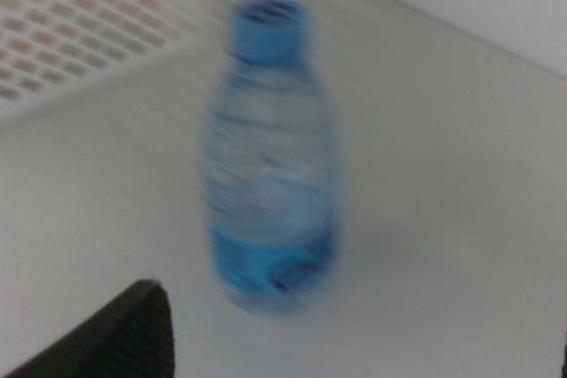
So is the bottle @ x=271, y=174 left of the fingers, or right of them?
Should be left.
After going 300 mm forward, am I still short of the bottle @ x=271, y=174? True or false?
false
